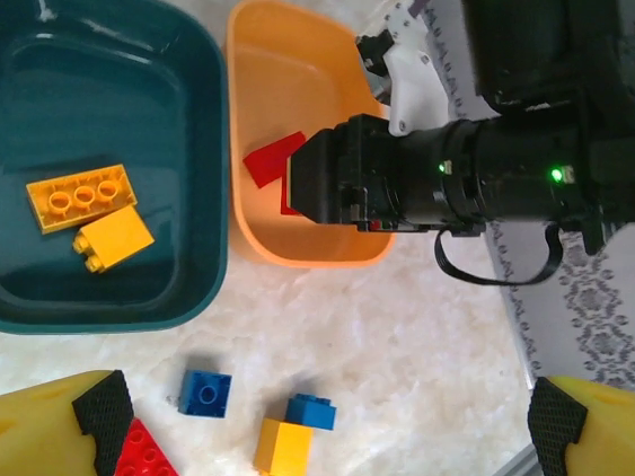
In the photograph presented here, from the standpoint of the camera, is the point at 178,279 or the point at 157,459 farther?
the point at 178,279

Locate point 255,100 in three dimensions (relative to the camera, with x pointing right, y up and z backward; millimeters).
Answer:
(-61, 135, -435)

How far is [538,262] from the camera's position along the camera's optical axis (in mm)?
626

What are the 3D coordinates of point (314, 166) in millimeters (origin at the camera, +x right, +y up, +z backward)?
(-2, 45, -281)

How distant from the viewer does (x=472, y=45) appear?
0.20 meters

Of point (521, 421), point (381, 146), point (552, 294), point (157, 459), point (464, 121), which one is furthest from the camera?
point (552, 294)

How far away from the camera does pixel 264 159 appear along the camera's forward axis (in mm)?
407

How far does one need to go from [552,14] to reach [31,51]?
355mm

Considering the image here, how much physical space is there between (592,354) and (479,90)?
52.9 centimetres

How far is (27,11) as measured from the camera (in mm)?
321

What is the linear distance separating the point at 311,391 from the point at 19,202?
280 millimetres

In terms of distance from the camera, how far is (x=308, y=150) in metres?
0.29

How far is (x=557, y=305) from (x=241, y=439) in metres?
0.47

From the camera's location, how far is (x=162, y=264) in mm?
356

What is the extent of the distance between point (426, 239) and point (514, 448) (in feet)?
0.92

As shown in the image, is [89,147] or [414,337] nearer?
[89,147]

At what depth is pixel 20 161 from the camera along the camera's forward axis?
318mm

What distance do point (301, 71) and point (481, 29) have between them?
1.003 feet

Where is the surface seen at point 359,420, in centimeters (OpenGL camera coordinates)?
(4.0, -17.6, -42.8)

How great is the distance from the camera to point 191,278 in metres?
0.35

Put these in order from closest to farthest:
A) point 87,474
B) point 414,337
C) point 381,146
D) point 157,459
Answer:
point 87,474
point 381,146
point 157,459
point 414,337

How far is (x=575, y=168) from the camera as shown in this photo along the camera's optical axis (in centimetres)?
18.3

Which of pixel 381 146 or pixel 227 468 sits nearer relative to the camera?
pixel 381 146
